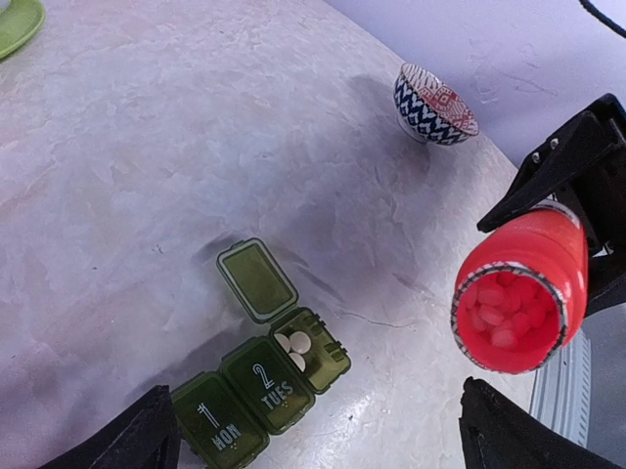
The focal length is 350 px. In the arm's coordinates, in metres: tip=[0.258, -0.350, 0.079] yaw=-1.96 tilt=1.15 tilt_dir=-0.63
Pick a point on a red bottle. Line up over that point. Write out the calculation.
Red bottle: pixel (510, 327)
Going straight down, the gripper lands at: (265, 419)
Error right in the picture ≈ 0.056 m
Error up in the picture ≈ 0.018 m
Picture right, in the arm's axes = (cos(yaw), sin(yaw)) = (cos(-1.96), sin(-1.96)) = (-0.379, -0.925)
Picture up, in the arm's axes = (-sin(yaw), cos(yaw)) = (0.925, -0.379)
Move = error right × picture right + error up × picture up = 0.056 × (-0.379, -0.925) + 0.018 × (0.925, -0.379) = (-0.005, -0.059) m
Goal = tip + move = (0.258, -0.350) + (-0.005, -0.059) = (0.253, -0.409) m
Distance to move = √((-0.005)² + (-0.059)²) = 0.059 m
Already lined up (within 0.02 m)? 0.059 ≥ 0.02, so no
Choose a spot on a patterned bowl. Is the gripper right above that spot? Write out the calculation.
Patterned bowl: pixel (435, 116)
Going straight down, the gripper lands at: (265, 419)
Error right in the picture ≈ 0.148 m
Error up in the picture ≈ 0.267 m
Picture right, in the arm's axes = (cos(yaw), sin(yaw)) = (cos(-1.96), sin(-1.96)) = (-0.379, -0.925)
Picture up, in the arm's axes = (-sin(yaw), cos(yaw)) = (0.925, -0.379)
Move = error right × picture right + error up × picture up = 0.148 × (-0.379, -0.925) + 0.267 × (0.925, -0.379) = (0.191, -0.238) m
Goal = tip + move = (0.258, -0.350) + (0.191, -0.238) = (0.449, -0.588) m
Distance to move = √(0.191² + (-0.238)²) = 0.305 m
Lined up (within 0.02 m)? 0.305 ≥ 0.02, so no
